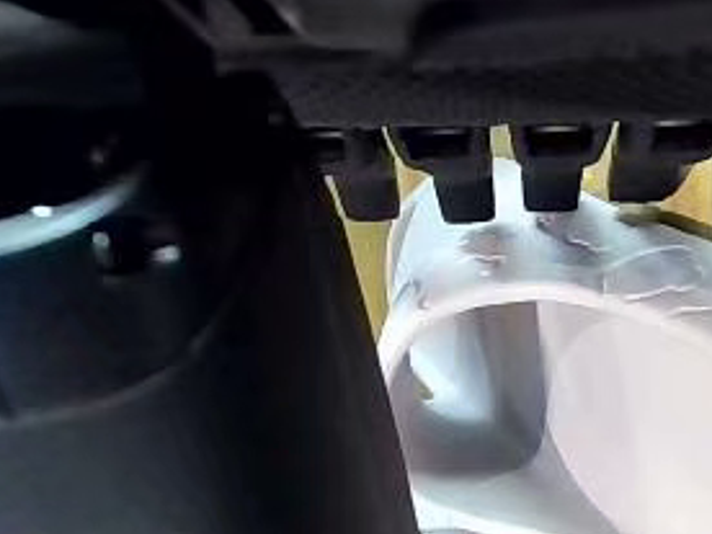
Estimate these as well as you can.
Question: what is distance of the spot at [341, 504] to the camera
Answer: approx. 6.8 cm

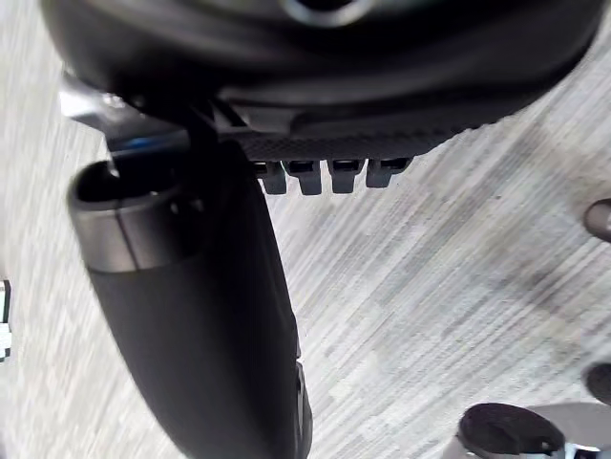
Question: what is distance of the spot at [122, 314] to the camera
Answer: approx. 4.3 cm

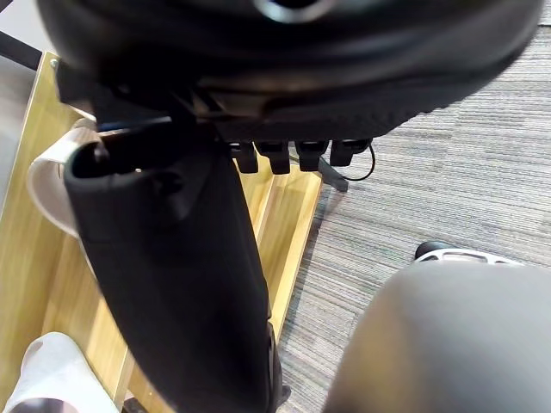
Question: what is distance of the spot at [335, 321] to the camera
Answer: approx. 61.1 cm

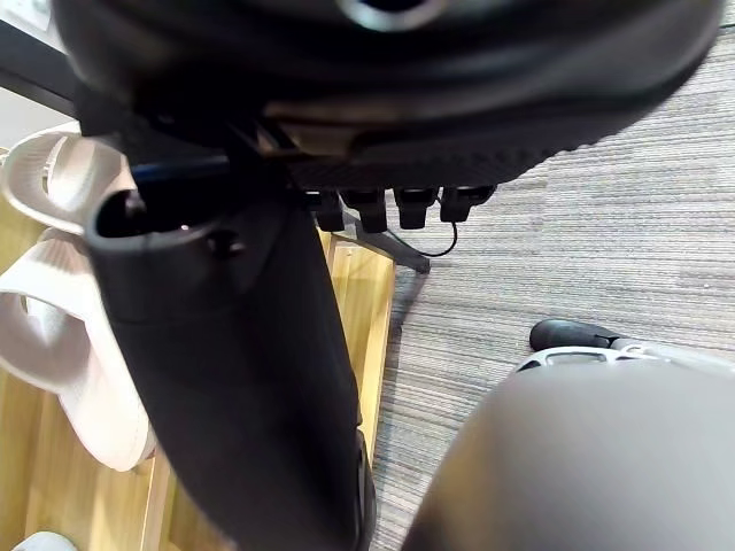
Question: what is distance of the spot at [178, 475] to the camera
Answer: approx. 6.7 cm

